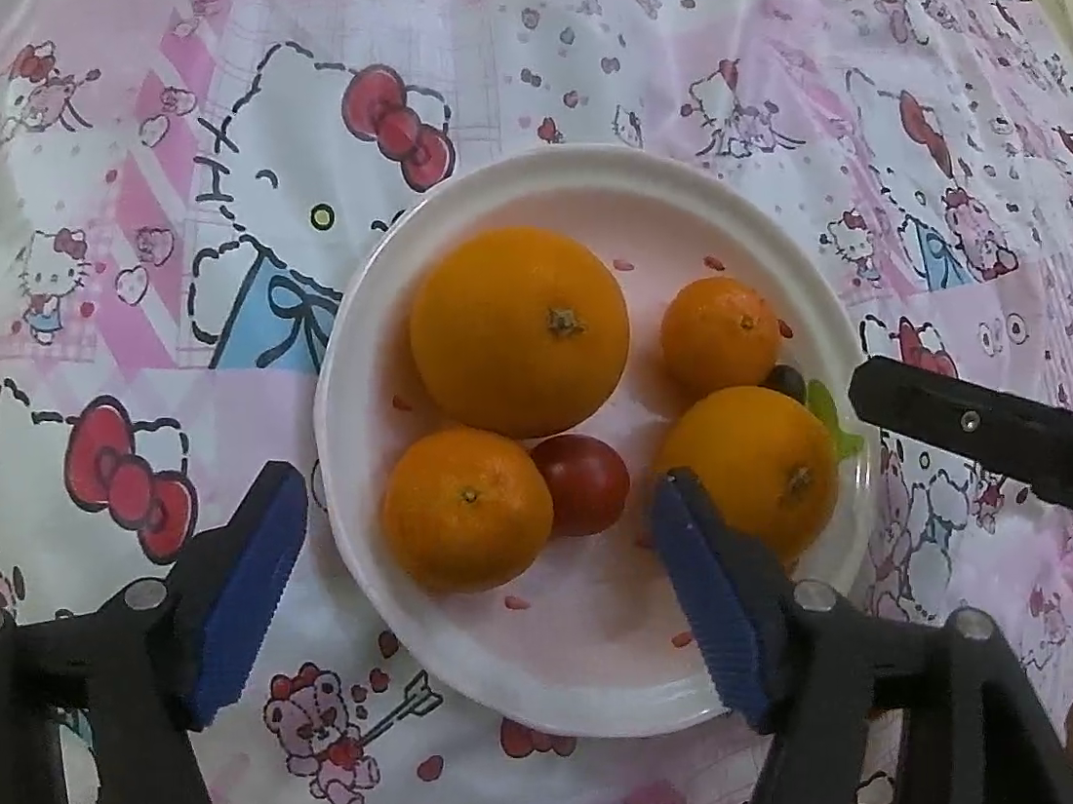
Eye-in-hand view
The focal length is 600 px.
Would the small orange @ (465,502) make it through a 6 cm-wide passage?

Yes.

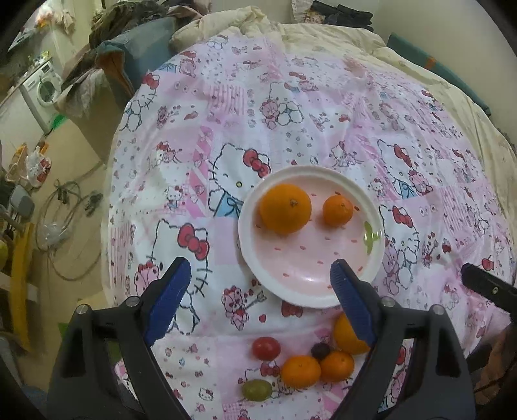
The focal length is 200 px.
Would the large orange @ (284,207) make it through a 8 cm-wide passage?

Yes.

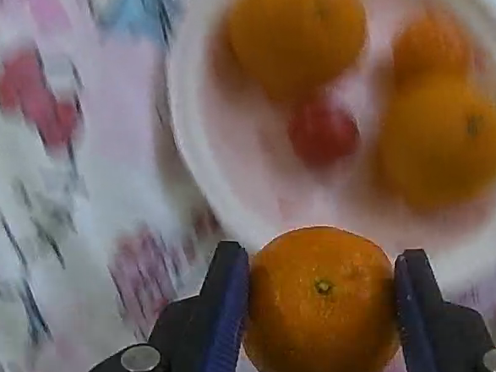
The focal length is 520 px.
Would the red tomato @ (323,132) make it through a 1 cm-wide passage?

No.

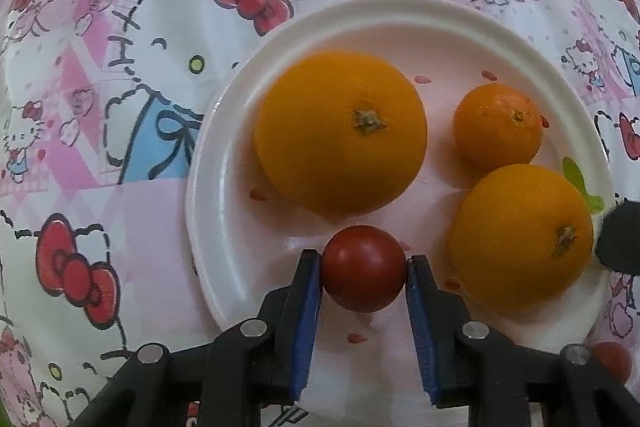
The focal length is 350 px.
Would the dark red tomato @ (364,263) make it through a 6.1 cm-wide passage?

Yes.

